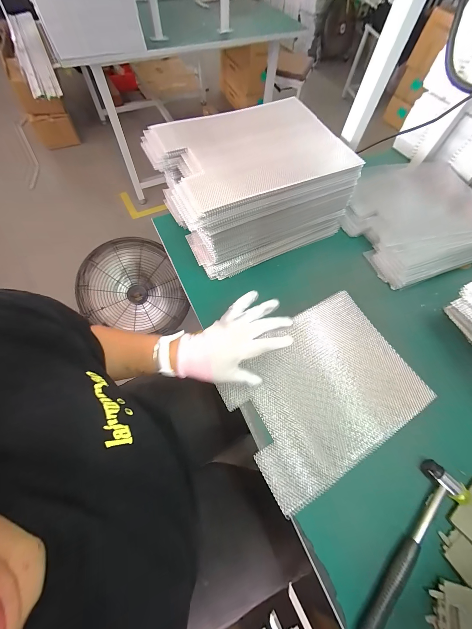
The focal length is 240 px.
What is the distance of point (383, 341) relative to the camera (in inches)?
18.58

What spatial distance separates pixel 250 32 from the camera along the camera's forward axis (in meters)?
1.063

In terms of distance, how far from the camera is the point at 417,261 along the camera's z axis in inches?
19.38

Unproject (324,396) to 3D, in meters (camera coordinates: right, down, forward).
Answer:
(0.154, 0.143, 0.421)

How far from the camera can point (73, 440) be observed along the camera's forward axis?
0.742 feet

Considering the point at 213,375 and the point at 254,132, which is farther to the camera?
the point at 254,132

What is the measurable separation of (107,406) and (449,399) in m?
0.565

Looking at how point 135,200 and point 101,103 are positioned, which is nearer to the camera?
point 135,200

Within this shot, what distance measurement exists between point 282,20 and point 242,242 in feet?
4.284

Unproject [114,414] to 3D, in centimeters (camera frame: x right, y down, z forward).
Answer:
(-13.5, 11.1, 26.8)

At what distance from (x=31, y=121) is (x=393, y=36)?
2367 mm

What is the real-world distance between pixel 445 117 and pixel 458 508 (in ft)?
2.838

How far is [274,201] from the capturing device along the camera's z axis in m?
0.418

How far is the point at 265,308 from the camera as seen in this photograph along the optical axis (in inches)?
13.98

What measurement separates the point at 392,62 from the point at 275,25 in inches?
41.45

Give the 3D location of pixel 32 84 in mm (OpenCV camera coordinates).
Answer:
(-1028, -1163, 1221)

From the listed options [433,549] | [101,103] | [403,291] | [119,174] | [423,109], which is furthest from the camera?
[101,103]

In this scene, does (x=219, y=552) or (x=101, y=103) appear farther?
(x=101, y=103)

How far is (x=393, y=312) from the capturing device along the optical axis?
517 mm

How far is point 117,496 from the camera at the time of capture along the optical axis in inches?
9.71

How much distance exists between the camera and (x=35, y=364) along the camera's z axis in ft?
0.757

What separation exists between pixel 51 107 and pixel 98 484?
8.200 ft

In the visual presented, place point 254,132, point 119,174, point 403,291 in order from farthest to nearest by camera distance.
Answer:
point 119,174, point 403,291, point 254,132
